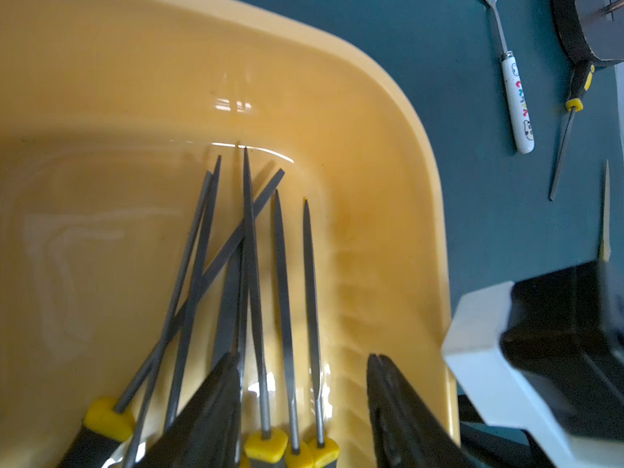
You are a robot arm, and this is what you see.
> Relative to the claw's center line in the wrist camera, how far up or down is the glossy yellow plastic storage box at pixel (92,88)?
(a) 83 millimeters up (b) 83 millimeters down
a
> Relative to the gripper, how far over to the left or right is the glossy yellow plastic storage box?
(a) 68 millimeters left (b) 68 millimeters right
a
> The glossy yellow plastic storage box: still ahead of the fingertips after they advance 52 millimeters in the direction they face?
(a) No (b) Yes
a
